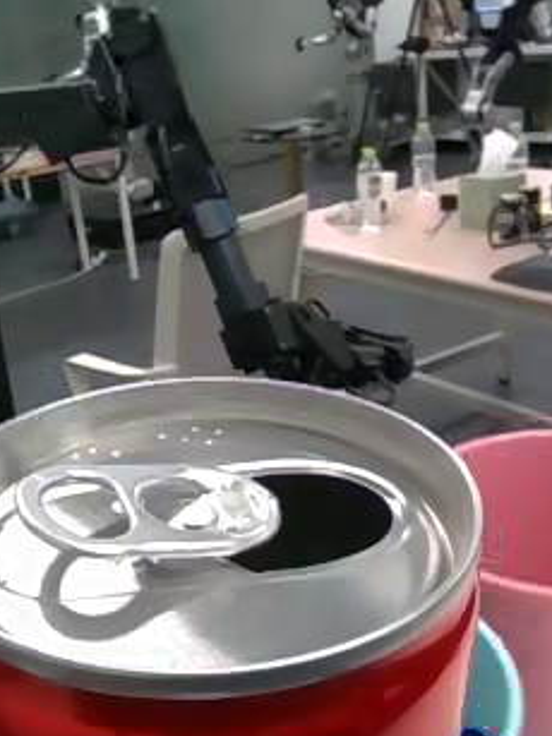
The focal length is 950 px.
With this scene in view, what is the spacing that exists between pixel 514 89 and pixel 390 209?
5.448 meters

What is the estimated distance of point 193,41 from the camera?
288.58 inches

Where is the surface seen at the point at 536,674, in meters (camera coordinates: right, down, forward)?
(0.113, 0.134, 0.409)

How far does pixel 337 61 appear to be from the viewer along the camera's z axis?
7909 mm

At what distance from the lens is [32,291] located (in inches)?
206.26

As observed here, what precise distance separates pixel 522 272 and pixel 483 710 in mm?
1639

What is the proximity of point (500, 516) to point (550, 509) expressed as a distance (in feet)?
0.094

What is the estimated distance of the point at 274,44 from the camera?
7.619 meters

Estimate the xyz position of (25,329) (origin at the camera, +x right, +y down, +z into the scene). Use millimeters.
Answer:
(-1219, -184, 4547)

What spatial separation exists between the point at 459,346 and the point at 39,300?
2.438 meters

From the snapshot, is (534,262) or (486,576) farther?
(534,262)

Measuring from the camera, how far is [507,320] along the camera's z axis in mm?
4042

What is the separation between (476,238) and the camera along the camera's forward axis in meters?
2.302

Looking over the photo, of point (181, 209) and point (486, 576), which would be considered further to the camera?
point (181, 209)

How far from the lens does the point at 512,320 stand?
4057 mm

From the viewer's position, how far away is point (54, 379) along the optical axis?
3834 mm

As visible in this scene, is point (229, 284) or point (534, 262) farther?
point (534, 262)
